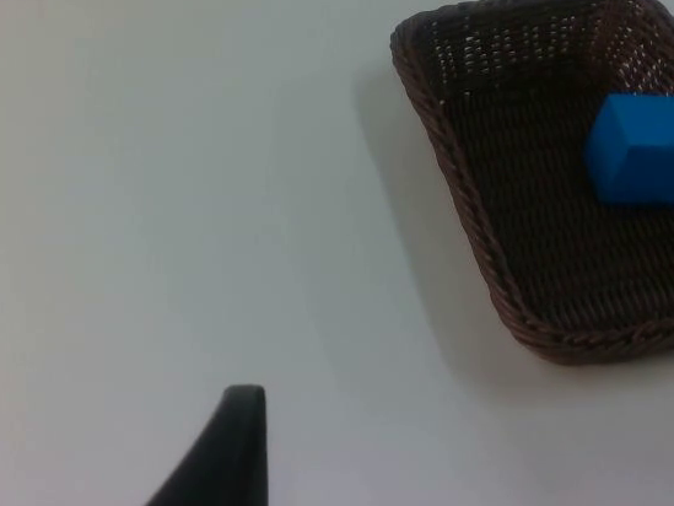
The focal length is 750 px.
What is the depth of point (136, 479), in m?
0.390
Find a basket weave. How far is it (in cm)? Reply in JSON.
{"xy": [508, 76], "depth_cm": 57.4}
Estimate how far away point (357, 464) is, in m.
0.388
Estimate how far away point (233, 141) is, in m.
0.561
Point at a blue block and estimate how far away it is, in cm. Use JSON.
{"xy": [629, 154], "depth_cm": 45.4}
